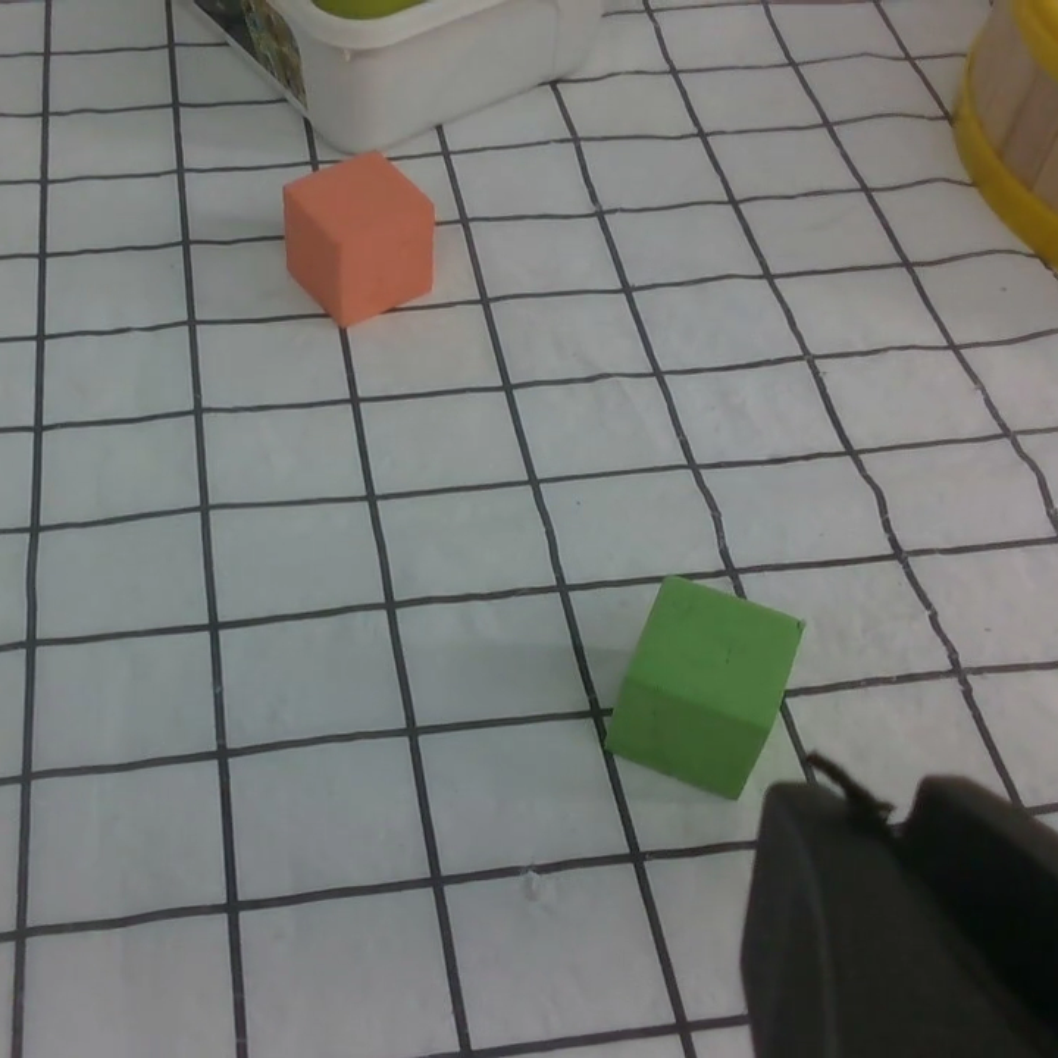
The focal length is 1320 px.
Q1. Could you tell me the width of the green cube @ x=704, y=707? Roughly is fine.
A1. around 3 cm

